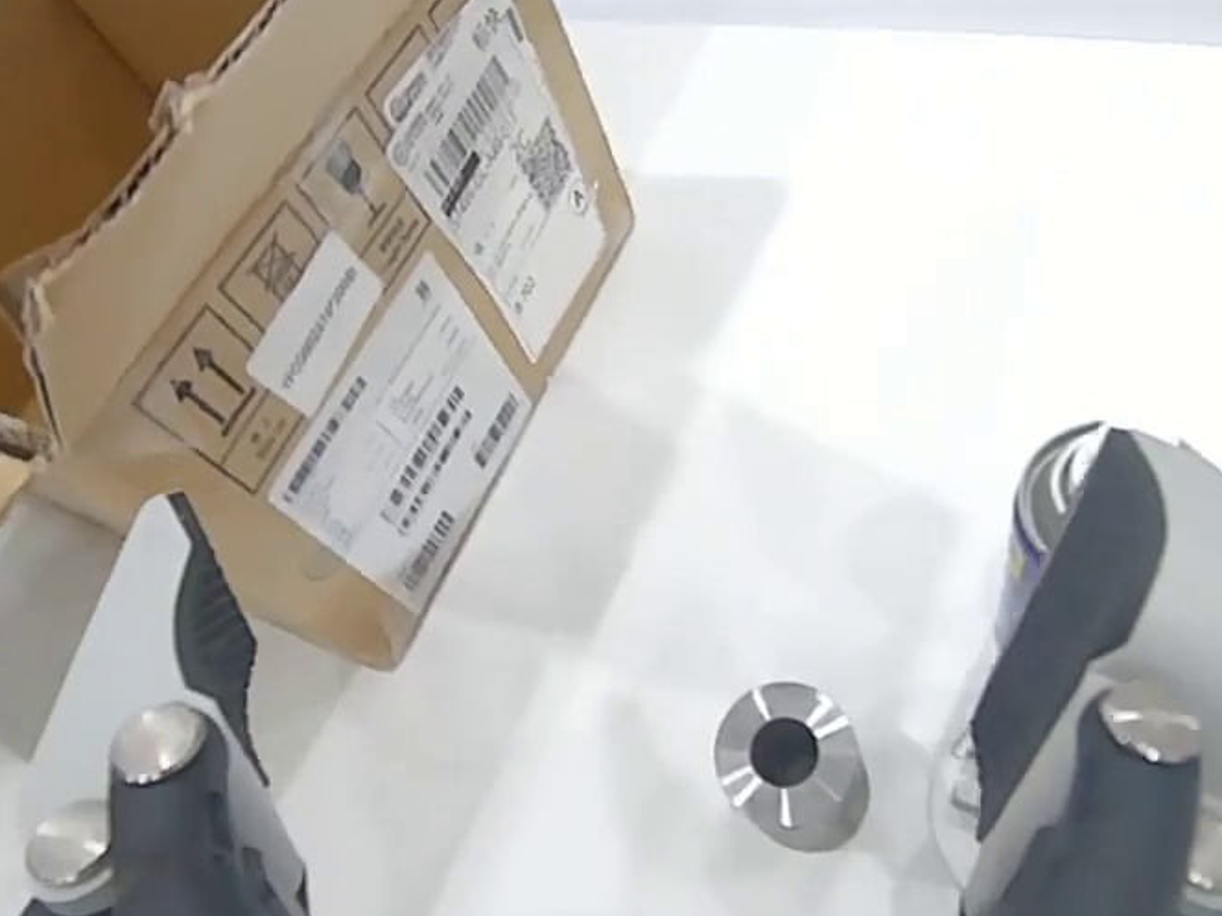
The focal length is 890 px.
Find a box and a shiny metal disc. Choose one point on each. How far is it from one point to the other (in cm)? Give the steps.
Box: at (229, 185), depth ≈ 20.6 cm
Shiny metal disc: at (786, 747), depth ≈ 23.8 cm
Difference in the image plane ≈ 19.6 cm
Depth difference = 23.8 - 20.6 = 3.2 cm
Distance = sqrt(difference in the image plane^2 + depth difference^2) = sqrt(19.6^2 + 3.2^2) = 19.9 cm
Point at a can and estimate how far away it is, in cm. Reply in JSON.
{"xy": [1040, 504], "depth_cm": 20.6}
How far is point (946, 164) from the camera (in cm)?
38.0
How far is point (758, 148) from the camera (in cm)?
41.8
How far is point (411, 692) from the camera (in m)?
0.329
